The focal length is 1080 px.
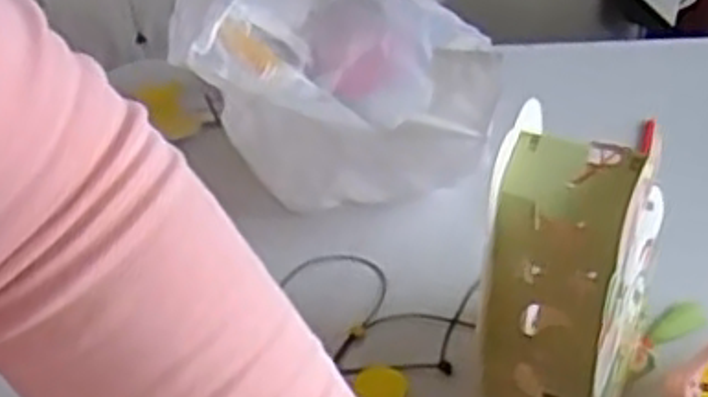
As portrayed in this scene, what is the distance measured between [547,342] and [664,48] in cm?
41.4

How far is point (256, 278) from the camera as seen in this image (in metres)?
0.328

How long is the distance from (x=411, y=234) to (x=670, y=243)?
28.8 centimetres

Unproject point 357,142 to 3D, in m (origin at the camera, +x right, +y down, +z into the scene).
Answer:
(0.002, -0.036, 0.702)

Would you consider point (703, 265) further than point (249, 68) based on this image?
Yes

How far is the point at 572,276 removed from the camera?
0.505 m

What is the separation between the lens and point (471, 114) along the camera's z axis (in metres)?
0.656

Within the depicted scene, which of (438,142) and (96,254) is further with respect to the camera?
(438,142)

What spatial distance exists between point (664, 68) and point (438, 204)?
0.257m

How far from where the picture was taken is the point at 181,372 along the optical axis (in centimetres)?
30.9

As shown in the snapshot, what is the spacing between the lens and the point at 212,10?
0.633 m

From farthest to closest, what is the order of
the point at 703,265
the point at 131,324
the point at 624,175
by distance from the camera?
the point at 703,265, the point at 624,175, the point at 131,324

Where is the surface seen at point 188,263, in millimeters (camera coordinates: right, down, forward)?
(-48, 19, 312)

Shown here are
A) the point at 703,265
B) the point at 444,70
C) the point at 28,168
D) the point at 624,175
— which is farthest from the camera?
the point at 703,265

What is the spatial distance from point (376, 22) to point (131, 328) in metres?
0.534

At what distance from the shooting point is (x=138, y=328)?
307mm

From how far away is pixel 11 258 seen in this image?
299 millimetres

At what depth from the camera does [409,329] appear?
2.240 feet

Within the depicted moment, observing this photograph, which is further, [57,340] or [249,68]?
[249,68]

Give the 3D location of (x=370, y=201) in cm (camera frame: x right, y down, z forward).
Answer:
(1.1, 0.2, 75.0)

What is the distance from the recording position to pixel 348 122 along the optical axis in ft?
2.257

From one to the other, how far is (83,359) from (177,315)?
0.105 ft

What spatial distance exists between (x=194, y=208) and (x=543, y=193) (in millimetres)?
236
